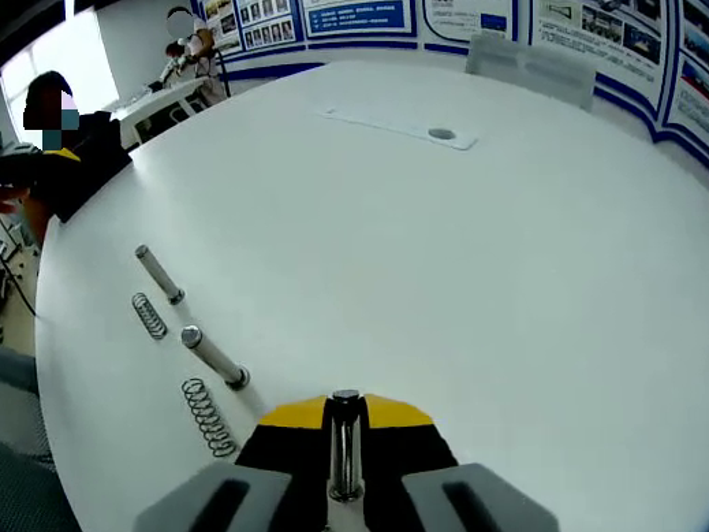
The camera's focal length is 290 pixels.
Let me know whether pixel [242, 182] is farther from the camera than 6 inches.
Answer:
Yep.
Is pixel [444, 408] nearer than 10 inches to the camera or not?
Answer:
Yep.
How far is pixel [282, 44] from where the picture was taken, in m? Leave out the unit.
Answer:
2.348
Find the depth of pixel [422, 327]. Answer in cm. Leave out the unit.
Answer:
17.7
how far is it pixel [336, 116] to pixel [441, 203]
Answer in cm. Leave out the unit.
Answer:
29.1
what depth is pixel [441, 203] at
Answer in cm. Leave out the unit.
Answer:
26.1
